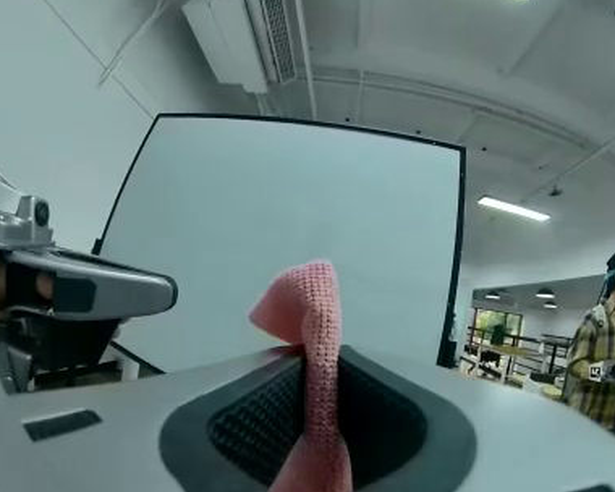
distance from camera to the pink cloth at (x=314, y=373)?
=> 94mm
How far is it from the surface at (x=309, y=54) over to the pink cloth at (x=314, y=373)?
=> 2880mm
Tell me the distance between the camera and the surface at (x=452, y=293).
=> 569mm
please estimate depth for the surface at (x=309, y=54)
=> 2130mm
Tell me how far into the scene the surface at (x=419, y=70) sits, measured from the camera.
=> 1961mm
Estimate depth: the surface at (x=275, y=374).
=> 83mm
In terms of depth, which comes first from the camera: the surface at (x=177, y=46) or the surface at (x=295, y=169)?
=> the surface at (x=295, y=169)
